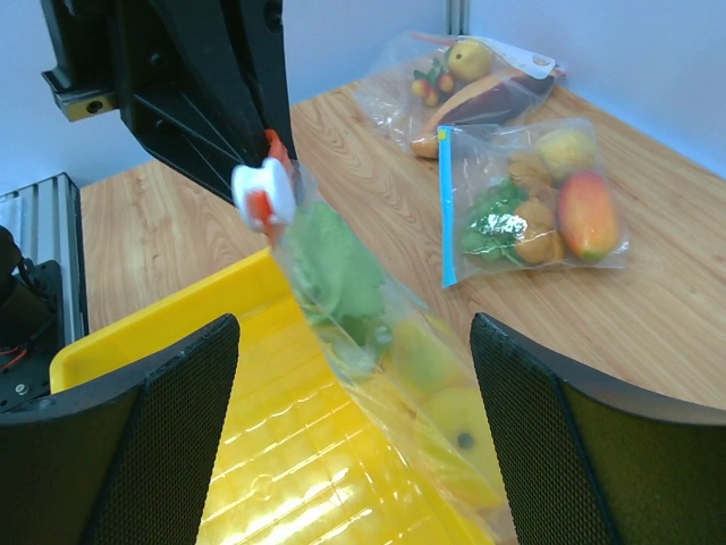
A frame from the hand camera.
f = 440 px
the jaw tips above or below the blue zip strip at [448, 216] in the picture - below
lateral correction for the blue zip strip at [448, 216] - right
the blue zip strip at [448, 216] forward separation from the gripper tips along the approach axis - 271 millimeters
